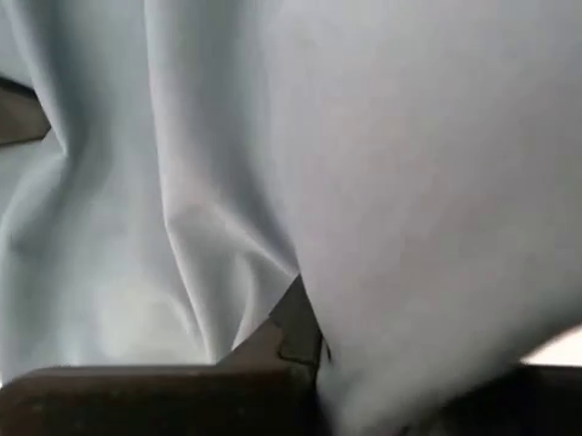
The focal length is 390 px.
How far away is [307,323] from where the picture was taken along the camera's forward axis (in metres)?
0.07

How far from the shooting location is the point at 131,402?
3.6 cm

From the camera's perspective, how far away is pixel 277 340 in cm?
6.5

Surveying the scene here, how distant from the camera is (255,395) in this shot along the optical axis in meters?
0.04

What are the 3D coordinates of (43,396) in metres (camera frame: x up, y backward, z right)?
(-0.016, -0.036, -0.023)

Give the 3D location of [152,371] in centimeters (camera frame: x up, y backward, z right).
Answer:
(-1.4, -3.6, -1.3)

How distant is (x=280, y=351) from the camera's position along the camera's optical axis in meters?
0.06

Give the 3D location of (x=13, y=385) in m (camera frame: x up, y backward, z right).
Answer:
(-0.016, -0.037, -0.026)

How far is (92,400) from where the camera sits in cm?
3.6

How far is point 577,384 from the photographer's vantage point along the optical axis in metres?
0.03

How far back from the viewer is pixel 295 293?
86 mm

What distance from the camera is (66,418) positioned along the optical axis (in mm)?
37
